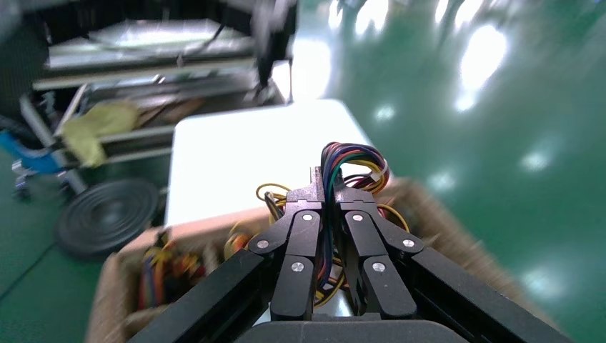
Which is more close to camera, the surface at column 93, row 131 or the surface at column 139, row 62? The surface at column 139, row 62 is closer to the camera.
Estimate how far from the lens the surface at column 99, row 257 is. The camera is 0.88 meters from the surface at column 99, row 257.
The surface at column 110, row 118: less than 0.9 meters from camera? No
Out of the surface at column 64, row 111 and the surface at column 169, row 44, which one is the farther away? That would be the surface at column 64, row 111.
Where along the depth axis is the surface at column 59, row 129, counting from the camera? It's about 1.22 meters away.
How far off is the surface at column 99, row 257 from the surface at column 139, row 62? Roughly 0.65 meters.
Distance of the surface at column 169, row 44 relative to the surface at column 64, row 111? Just about 0.65 meters.
